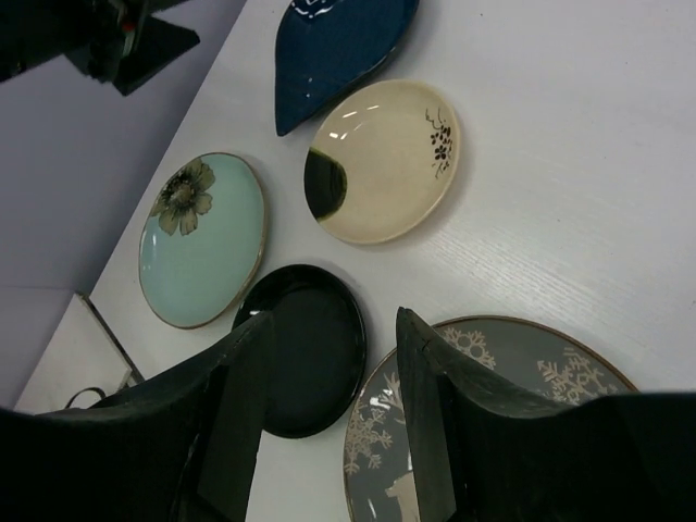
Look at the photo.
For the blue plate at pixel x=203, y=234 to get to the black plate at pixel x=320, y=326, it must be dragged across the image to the right.
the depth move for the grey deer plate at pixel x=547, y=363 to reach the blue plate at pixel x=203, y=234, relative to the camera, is farther
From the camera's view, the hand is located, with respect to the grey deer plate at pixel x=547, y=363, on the left.
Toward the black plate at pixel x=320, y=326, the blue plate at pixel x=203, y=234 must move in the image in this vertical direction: down.
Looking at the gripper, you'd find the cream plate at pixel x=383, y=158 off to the right in this shot.
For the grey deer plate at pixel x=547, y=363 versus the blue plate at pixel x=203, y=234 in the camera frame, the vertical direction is down.
